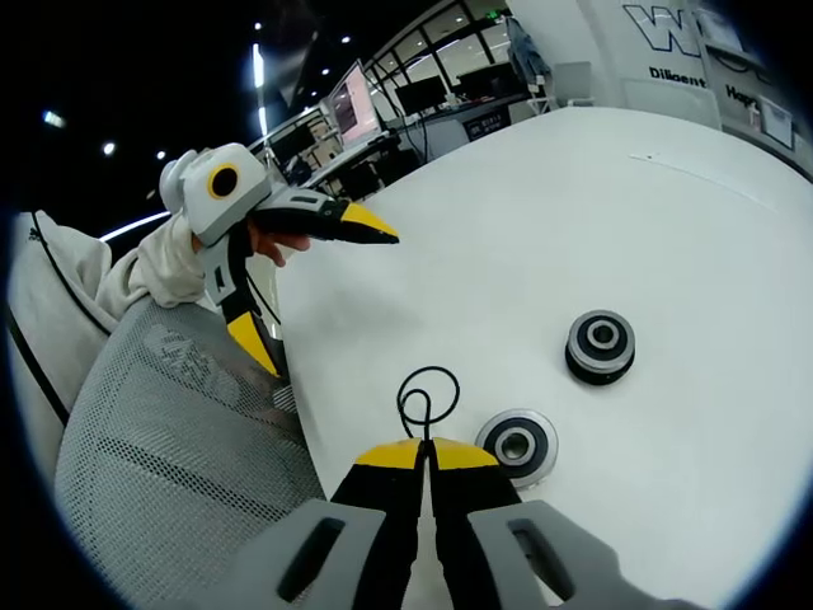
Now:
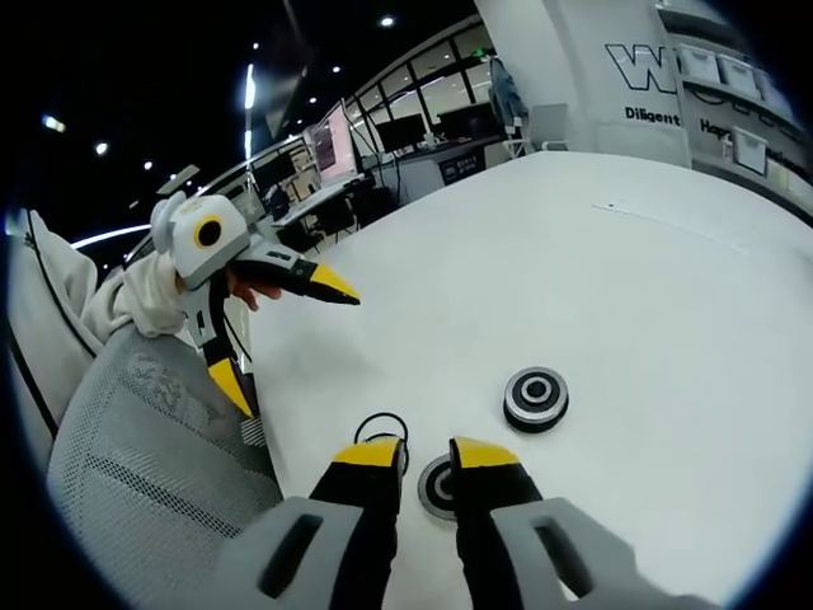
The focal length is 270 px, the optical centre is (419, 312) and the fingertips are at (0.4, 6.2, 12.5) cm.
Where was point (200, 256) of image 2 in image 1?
[215, 208]
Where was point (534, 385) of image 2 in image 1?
[600, 330]
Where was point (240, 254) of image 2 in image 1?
[261, 204]
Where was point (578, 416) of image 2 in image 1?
[647, 365]
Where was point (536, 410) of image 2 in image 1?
[604, 357]
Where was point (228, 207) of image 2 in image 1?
[243, 154]
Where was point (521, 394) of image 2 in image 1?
[587, 339]
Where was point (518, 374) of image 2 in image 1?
[581, 318]
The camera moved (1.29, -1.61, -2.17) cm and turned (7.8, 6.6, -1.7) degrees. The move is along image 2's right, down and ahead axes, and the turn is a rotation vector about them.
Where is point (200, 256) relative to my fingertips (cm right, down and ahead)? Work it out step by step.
In image 1: (215, 208)
Lens distortion: too large to triangulate
Depth ≈ 16.5 cm
Right of the camera ≈ -18.2 cm
Down from the camera ≈ -4.7 cm
From the fingertips = (right, down, depth) − fingertips = (-18.2, -4.7, 16.5) − (0.4, 6.2, 12.5) = (-18.6, -10.9, 4.0) cm
Between the fingers? no
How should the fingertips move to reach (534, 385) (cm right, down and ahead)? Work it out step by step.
In image 1: (600, 330)
Lens distortion: too large to triangulate
Depth ≈ 15.6 cm
Right of the camera ≈ 7.3 cm
Down from the camera ≈ 4.7 cm
From the fingertips = (right, down, depth) − fingertips = (7.3, 4.7, 15.6) − (0.4, 6.2, 12.5) = (6.9, -1.5, 3.1) cm
Between the fingers? no
